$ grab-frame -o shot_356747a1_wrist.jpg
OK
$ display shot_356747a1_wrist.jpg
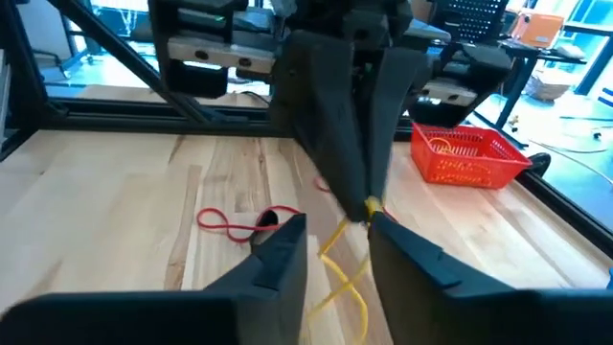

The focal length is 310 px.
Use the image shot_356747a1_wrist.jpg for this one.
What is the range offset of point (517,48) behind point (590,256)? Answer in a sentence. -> Taking point (590,256) as the reference, point (517,48) is farther away by 185.2 cm.
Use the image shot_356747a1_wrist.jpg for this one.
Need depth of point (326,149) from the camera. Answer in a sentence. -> Along the camera's viewing axis, point (326,149) is 13.4 cm out.
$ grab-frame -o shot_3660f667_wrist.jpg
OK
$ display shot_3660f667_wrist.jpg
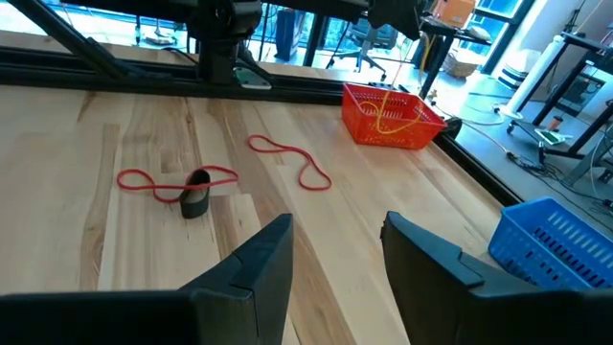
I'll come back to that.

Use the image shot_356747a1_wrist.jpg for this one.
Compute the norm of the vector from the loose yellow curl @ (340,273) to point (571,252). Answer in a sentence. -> The distance separating the loose yellow curl @ (340,273) and point (571,252) is roughly 30.0 cm.
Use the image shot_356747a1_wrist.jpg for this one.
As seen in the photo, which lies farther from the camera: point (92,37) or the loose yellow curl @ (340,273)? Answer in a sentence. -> Of point (92,37) and the loose yellow curl @ (340,273), the one farther from the camera is point (92,37).
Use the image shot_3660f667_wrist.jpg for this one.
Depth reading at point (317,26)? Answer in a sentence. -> The picture puts point (317,26) at a depth of 239.8 cm.
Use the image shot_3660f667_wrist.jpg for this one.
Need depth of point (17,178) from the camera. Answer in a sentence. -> The z-distance from the camera to point (17,178) is 27.7 cm.
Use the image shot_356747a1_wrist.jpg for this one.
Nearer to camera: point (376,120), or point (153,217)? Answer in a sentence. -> Weighing point (376,120) against point (153,217) for camera distance, the nearer is point (376,120).
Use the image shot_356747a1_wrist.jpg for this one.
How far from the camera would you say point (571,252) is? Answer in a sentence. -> The estimated depth of point (571,252) from the camera is 37.8 cm.
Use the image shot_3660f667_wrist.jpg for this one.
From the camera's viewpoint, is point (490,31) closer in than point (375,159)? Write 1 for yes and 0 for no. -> 0
